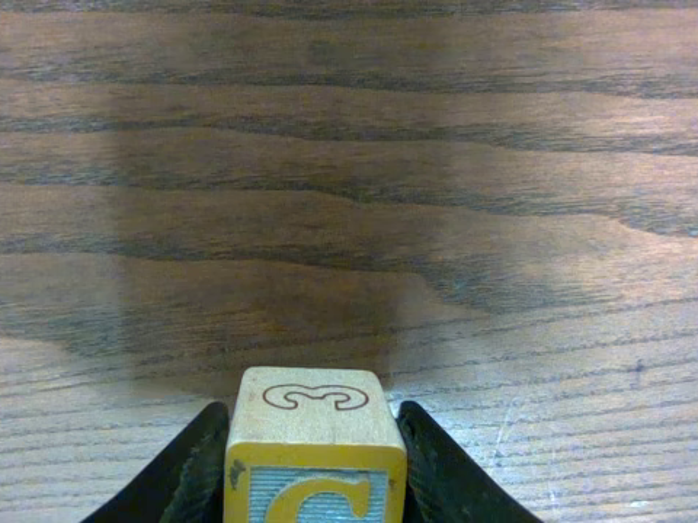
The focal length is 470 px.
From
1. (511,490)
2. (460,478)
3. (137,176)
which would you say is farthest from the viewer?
(511,490)

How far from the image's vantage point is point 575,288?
109 mm

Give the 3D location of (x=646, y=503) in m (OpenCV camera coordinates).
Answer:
(0.073, 0.059, 0.122)

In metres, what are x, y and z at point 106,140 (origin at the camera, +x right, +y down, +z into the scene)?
(-0.048, -0.024, 0.090)

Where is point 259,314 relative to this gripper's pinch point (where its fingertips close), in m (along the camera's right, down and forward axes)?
(-0.010, -0.022, 0.006)

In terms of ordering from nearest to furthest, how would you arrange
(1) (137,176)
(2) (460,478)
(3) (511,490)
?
(2) (460,478), (1) (137,176), (3) (511,490)

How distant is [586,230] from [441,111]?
41mm

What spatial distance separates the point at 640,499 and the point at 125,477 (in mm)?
124

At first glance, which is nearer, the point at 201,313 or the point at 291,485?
the point at 291,485

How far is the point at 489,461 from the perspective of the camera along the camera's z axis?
0.114 m

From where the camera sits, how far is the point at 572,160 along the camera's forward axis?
103 mm

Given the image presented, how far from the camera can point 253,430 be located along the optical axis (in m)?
0.076

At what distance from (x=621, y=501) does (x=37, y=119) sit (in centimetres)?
15.8

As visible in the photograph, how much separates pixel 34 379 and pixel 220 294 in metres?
0.045

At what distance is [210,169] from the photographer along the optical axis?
9.4 centimetres

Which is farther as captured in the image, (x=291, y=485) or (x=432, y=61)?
(x=432, y=61)

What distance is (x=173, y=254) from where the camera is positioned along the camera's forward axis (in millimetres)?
96

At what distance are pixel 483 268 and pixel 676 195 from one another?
4.5 cm

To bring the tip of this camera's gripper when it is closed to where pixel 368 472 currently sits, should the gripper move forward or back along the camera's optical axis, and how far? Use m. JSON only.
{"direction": "back", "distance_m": 0.019}

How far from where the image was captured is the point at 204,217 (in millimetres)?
95

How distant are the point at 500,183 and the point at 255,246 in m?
0.053

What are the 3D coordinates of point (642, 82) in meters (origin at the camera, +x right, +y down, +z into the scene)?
(0.060, -0.037, 0.102)

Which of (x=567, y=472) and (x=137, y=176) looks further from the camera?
(x=567, y=472)

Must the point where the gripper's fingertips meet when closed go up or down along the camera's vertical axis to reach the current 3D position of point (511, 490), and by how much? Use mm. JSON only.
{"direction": "down", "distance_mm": 21}

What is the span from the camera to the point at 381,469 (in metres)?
0.076

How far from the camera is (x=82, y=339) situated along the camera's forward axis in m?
0.097

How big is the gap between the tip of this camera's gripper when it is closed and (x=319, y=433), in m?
0.019
